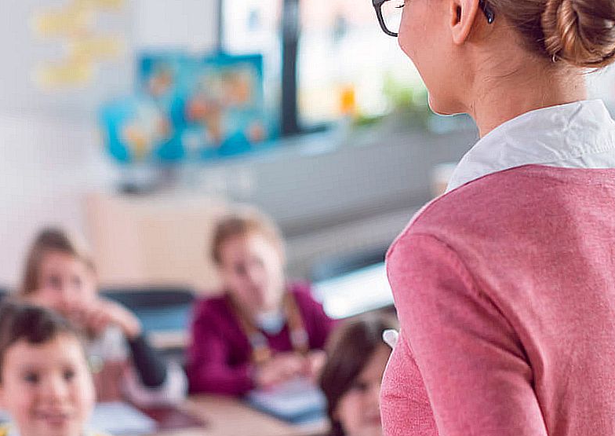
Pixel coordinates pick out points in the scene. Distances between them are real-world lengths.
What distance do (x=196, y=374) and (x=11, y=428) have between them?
1147 mm

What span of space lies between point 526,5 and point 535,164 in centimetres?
11

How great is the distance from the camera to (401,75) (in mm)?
6251

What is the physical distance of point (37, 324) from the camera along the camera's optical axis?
7.54ft

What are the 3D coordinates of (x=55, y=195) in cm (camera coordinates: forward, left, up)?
(602, 124, 11)

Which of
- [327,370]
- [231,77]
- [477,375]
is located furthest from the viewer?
[231,77]

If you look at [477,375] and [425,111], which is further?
[425,111]

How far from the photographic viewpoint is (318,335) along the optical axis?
358cm

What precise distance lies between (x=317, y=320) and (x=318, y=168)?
7.90ft

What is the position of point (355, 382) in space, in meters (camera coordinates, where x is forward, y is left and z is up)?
(2.39, -0.10, -0.33)

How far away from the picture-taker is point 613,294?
842 millimetres

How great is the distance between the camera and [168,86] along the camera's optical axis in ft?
18.1

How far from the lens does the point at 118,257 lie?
17.5 feet

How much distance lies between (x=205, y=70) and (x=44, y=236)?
222cm

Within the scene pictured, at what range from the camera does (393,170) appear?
6082 millimetres

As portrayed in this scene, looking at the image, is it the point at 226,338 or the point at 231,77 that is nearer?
the point at 226,338

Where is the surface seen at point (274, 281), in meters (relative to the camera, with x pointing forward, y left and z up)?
(3.54, 0.10, -0.19)

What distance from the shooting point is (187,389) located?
3291 millimetres

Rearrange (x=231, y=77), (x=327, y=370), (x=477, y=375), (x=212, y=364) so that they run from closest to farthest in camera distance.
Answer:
1. (x=477, y=375)
2. (x=327, y=370)
3. (x=212, y=364)
4. (x=231, y=77)

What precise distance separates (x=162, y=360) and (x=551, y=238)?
8.06 feet

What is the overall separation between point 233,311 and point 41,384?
52.6 inches

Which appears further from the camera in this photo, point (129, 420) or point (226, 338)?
point (226, 338)

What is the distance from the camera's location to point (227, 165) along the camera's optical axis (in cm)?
572
